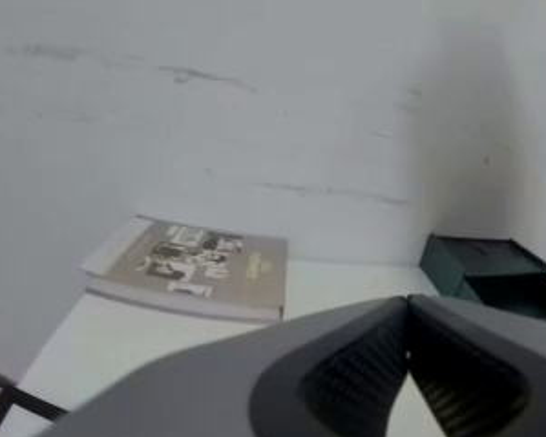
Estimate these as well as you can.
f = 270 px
measured depth of the dark green box @ (x=499, y=271) = 38.8 cm
range to the book @ (x=196, y=264) = 42.0 cm
the point at (x=388, y=149) depth (from camera) = 44.1 cm
depth order the point at (x=490, y=134) vs the point at (x=353, y=384) - farther = the point at (x=490, y=134)
the point at (x=437, y=110) observed depth = 40.3 cm
